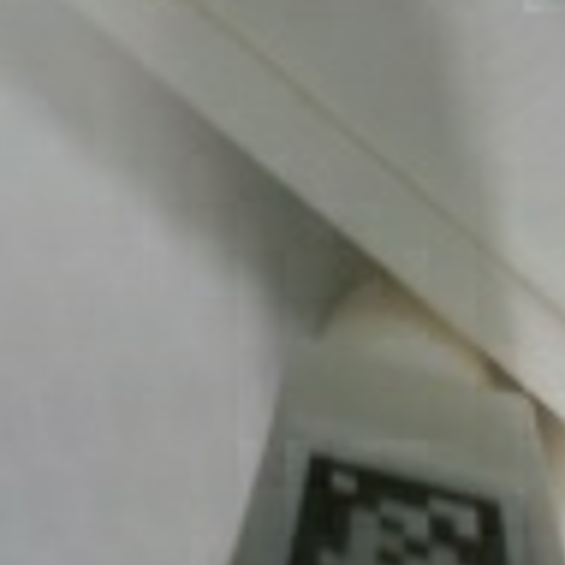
How far apart, point to point, are the spot at pixel <199, 544> and the spot at pixel <502, 407> (centimetres)?
Answer: 6 cm
In terms of distance to the camera, which is greater: the spot at pixel <502, 407> or the spot at pixel <246, 437>?
Answer: The spot at pixel <246, 437>
Please tell me the depth of the spot at pixel <419, 157> as seen from the camera. (in centimetres)
Answer: 12 cm
Estimate the camera's range to the spot at pixel <223, 294>. (in centimetres)
Answer: 15 cm
